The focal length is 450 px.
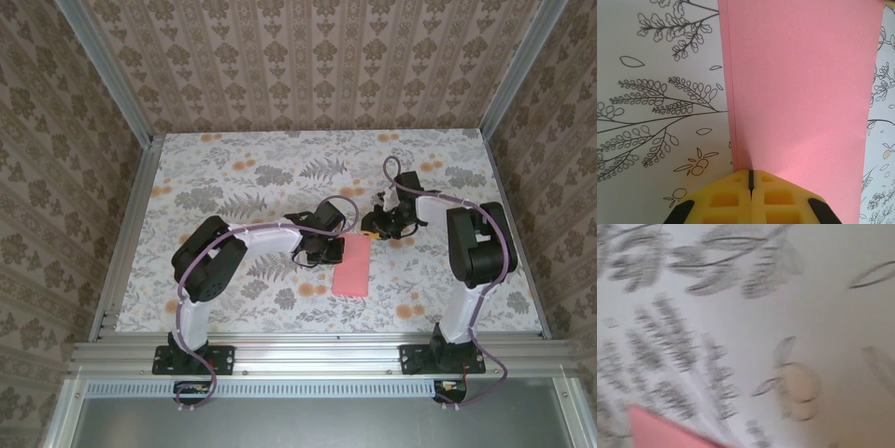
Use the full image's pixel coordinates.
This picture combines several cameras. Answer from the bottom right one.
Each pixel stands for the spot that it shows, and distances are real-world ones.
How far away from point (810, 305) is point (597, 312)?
80 mm

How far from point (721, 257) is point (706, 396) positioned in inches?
1.50

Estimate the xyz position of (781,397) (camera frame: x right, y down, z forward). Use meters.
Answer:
(0.008, 0.014, 0.099)

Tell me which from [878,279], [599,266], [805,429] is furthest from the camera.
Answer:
[599,266]

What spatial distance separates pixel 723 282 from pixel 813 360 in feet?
0.090

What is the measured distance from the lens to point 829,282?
8.3 centimetres

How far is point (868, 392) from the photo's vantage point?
8.4 centimetres

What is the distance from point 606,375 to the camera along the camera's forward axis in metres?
0.149

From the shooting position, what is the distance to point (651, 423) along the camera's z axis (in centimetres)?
14.0

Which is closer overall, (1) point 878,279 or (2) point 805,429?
(1) point 878,279

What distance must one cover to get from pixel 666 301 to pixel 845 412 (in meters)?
0.055

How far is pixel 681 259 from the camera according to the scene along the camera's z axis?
109mm

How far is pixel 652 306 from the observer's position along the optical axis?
0.398 feet

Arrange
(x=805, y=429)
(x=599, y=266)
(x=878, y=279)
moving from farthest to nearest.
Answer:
1. (x=599, y=266)
2. (x=805, y=429)
3. (x=878, y=279)

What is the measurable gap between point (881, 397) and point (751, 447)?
0.041 m

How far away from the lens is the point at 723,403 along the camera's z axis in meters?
0.114

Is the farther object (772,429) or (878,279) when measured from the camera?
(772,429)

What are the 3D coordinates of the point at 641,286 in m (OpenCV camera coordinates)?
(-0.028, -0.013, 0.122)

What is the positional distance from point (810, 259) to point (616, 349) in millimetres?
79

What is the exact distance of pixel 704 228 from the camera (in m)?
0.100

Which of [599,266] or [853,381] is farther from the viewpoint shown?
[599,266]

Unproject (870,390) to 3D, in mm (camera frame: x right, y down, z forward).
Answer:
(24, 10, 84)

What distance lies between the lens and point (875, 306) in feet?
0.257
